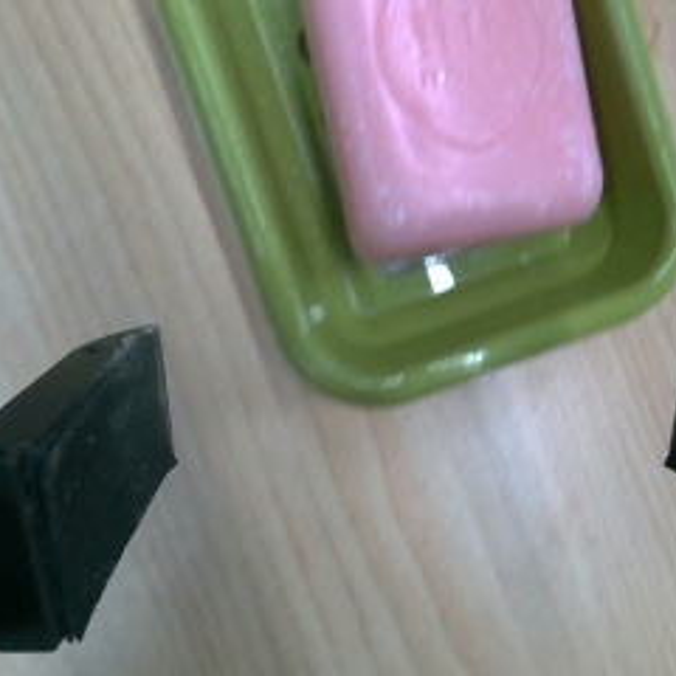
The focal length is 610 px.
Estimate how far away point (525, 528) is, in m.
0.164
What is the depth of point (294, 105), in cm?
13.1
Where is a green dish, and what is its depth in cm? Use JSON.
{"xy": [412, 339], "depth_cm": 12.5}
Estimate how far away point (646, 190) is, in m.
0.122
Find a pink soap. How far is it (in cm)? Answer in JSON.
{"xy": [449, 119], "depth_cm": 11.2}
